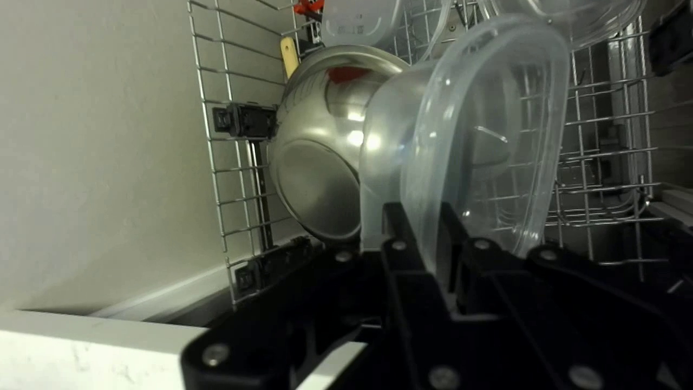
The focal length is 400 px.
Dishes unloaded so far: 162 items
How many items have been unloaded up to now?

So far, 162 items have been unloaded.

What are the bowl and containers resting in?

They are resting in a metal wire rack that looks like a dishwasher rack.

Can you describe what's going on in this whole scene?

A black gripper reaches into a wire rack that holds a shiny metal bowl and several clear plastic containers. Its fingers are right by one of the clear containers. A plain pale surface fills the left side of the view.

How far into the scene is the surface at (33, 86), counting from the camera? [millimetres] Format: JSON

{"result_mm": 428}

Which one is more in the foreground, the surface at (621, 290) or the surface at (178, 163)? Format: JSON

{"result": "surface at (621, 290)"}

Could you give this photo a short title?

Gripper at a dish rack

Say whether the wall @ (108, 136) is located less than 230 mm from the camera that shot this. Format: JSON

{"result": false}

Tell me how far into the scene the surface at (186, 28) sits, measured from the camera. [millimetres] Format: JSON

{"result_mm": 588}

